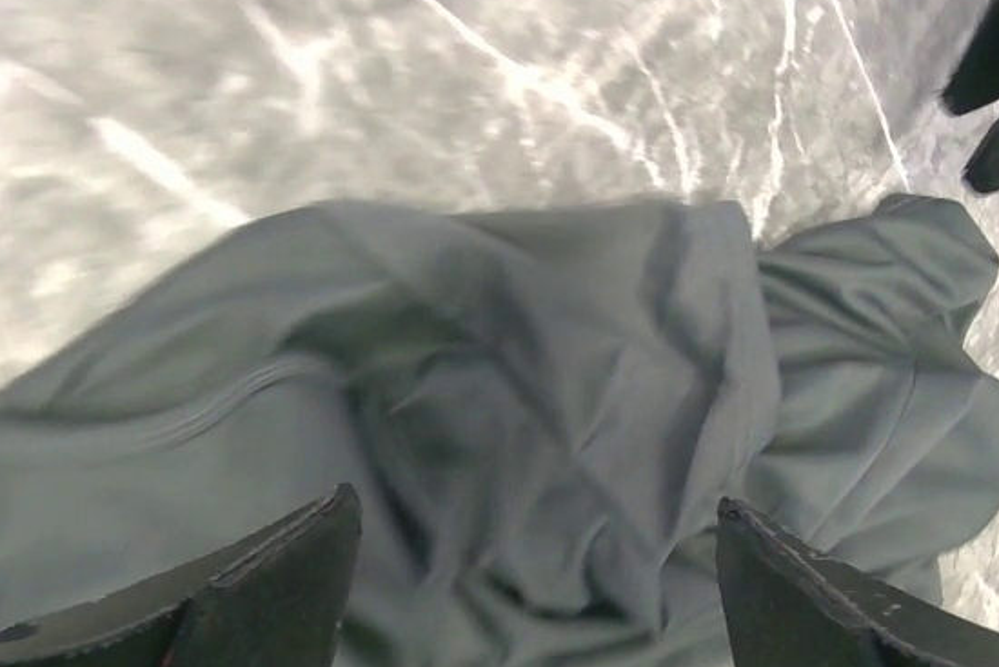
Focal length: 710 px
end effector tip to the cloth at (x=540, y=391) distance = 10.1 cm
